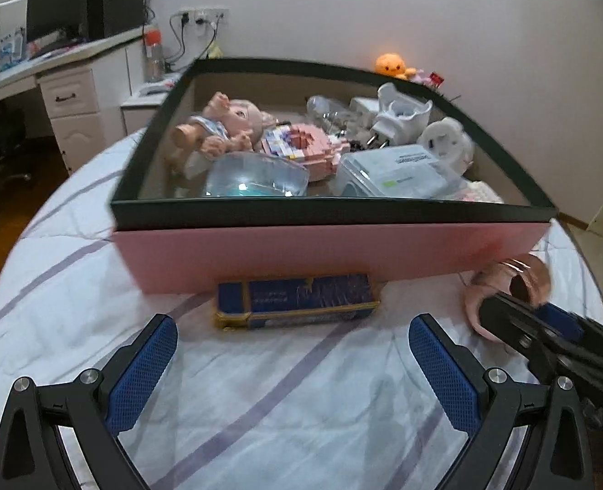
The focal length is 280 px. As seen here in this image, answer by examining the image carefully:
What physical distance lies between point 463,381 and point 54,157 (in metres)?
2.11

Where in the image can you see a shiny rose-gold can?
(511,287)

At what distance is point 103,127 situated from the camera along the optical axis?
80.7cm

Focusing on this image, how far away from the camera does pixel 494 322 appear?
0.387 feet

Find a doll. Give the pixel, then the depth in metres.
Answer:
(224, 129), 0.179 metres

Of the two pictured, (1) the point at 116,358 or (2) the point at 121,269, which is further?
(2) the point at 121,269

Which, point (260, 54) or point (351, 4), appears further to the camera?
point (260, 54)

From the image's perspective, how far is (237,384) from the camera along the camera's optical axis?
0.11 m

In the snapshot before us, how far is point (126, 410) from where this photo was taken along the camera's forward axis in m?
0.06

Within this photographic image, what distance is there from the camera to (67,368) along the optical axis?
0.289 feet

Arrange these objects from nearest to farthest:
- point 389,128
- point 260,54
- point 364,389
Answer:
point 364,389 → point 389,128 → point 260,54

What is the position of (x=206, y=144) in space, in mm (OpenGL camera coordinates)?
(-59, 62, -159)

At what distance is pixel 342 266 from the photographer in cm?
13.4

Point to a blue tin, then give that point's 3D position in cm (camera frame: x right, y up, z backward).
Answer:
[297,300], at (-0.2, -2.5, -12.7)

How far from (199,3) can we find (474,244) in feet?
4.64

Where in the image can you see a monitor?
(64,7)

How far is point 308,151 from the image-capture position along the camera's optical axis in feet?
0.58

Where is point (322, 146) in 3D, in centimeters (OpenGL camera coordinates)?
(1.5, 6.7, -18.3)

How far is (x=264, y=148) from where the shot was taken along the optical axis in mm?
186

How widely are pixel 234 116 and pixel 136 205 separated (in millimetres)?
119

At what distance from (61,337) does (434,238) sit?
0.20 m
